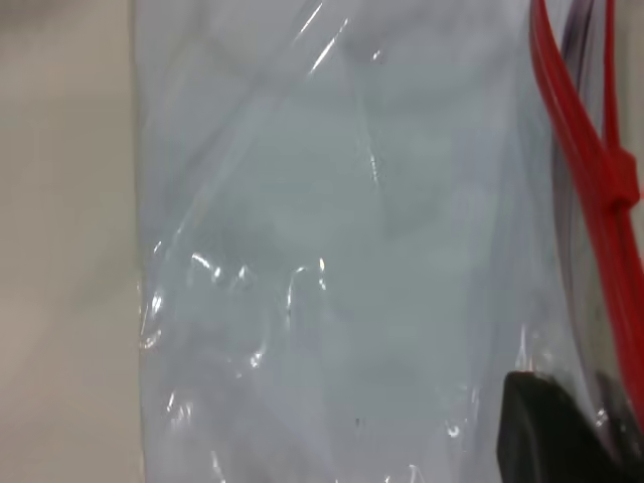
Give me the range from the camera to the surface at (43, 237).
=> ~31.1cm
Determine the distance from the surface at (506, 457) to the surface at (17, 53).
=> ~37.3cm
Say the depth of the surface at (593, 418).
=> ~12.0cm
